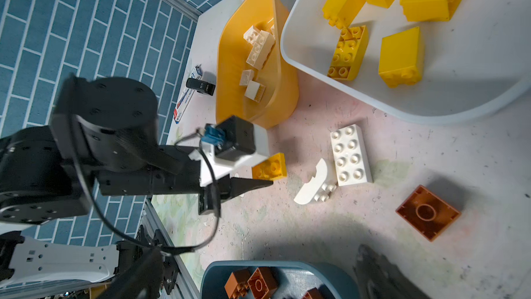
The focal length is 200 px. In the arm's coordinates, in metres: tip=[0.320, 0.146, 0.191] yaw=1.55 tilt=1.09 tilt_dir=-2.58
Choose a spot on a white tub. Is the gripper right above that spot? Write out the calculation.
White tub: pixel (477, 61)
Going straight down, the gripper lands at: (375, 237)
Gap right in the picture ≈ 0.115 m
Gap up in the picture ≈ 0.140 m
Picture right, in the arm's axes = (cos(yaw), sin(yaw)) = (cos(1.55), sin(1.55)) = (0.021, 1.000)
Picture up, in the arm's axes = (-sin(yaw), cos(yaw)) = (-1.000, 0.021)
Move = gap right × picture right + gap up × picture up = 0.115 × (0.021, 1.000) + 0.140 × (-1.000, 0.021) = (-0.138, 0.118) m
Target = tip + move = (0.320, 0.146) + (-0.138, 0.118) = (0.182, 0.264) m
Length of the move = √((-0.138)² + 0.118²) = 0.182 m
Lined up (within 0.02 m)? 0.182 ≥ 0.02, so no
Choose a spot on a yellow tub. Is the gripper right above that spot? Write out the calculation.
Yellow tub: pixel (261, 10)
Going straight down, the gripper lands at: (375, 237)
Gap right in the picture ≈ -0.112 m
Gap up in the picture ≈ 0.384 m
Picture right, in the arm's axes = (cos(yaw), sin(yaw)) = (cos(1.55), sin(1.55)) = (0.021, 1.000)
Picture up, in the arm's axes = (-sin(yaw), cos(yaw)) = (-1.000, 0.021)
Move = gap right × picture right + gap up × picture up = -0.112 × (0.021, 1.000) + 0.384 × (-1.000, 0.021) = (-0.386, -0.104) m
Target = tip + move = (0.320, 0.146) + (-0.386, -0.104) = (-0.066, 0.042) m
Length of the move = √((-0.386)² + (-0.104)²) = 0.400 m
Lined up (within 0.02 m)? 0.400 ≥ 0.02, so no
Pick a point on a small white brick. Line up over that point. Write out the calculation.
Small white brick: pixel (347, 139)
Going straight down, the gripper lands at: (375, 237)
Gap right in the picture ≈ -0.002 m
Gap up in the picture ≈ 0.100 m
Picture right, in the arm's axes = (cos(yaw), sin(yaw)) = (cos(1.55), sin(1.55)) = (0.021, 1.000)
Picture up, in the arm's axes = (-sin(yaw), cos(yaw)) = (-1.000, 0.021)
Move = gap right × picture right + gap up × picture up = -0.002 × (0.021, 1.000) + 0.100 × (-1.000, 0.021) = (-0.100, 0.000) m
Target = tip + move = (0.320, 0.146) + (-0.100, 0.000) = (0.220, 0.146) m
Length of the move = √((-0.100)² + 0.000²) = 0.100 m
Lined up to begin with (within 0.02 m)? 0.100 ≥ 0.02, so no
